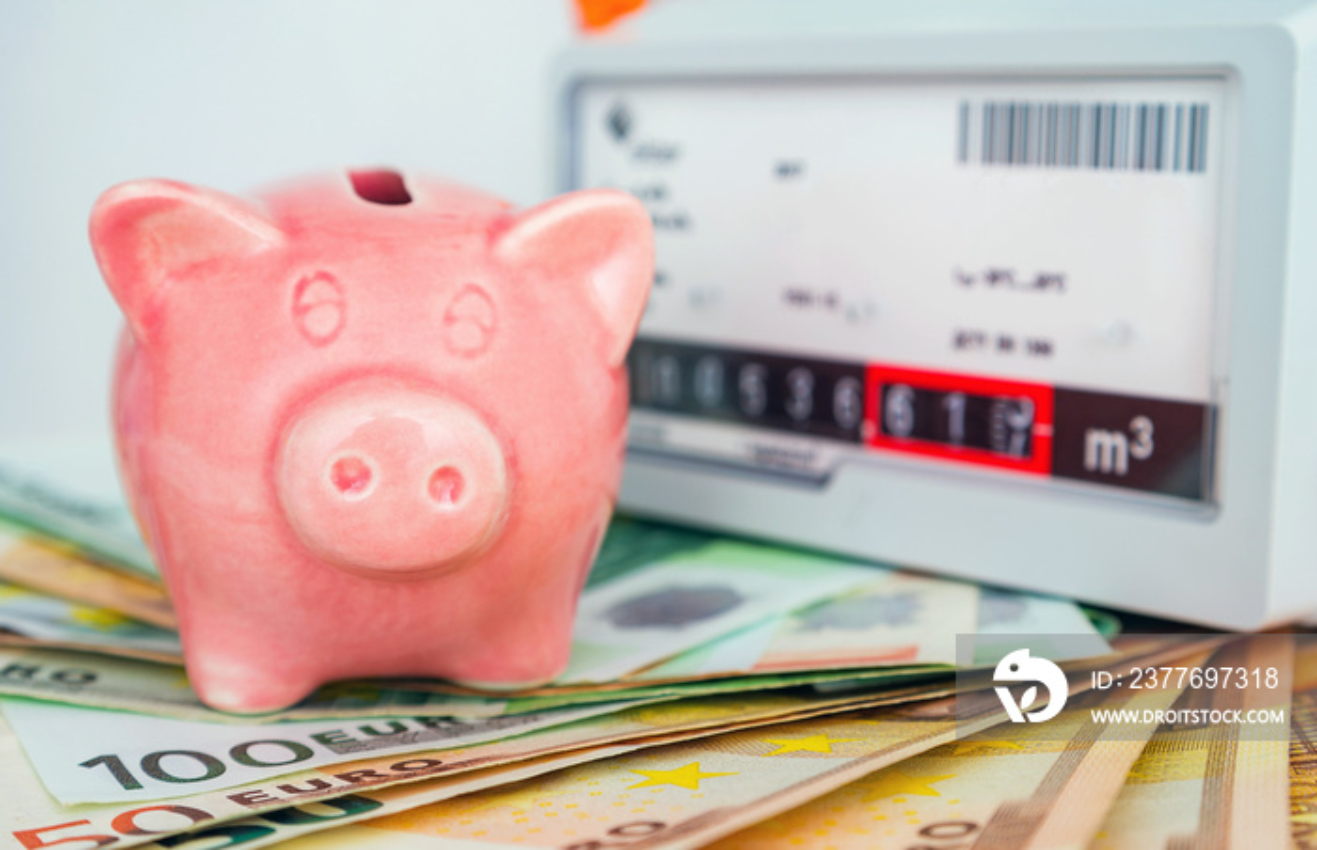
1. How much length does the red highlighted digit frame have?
27 mm.
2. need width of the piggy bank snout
26 mm.
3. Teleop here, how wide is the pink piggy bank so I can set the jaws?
71 mm.
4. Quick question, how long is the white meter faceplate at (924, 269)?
92 mm.
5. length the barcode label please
33 mm.
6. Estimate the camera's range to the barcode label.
300 mm.
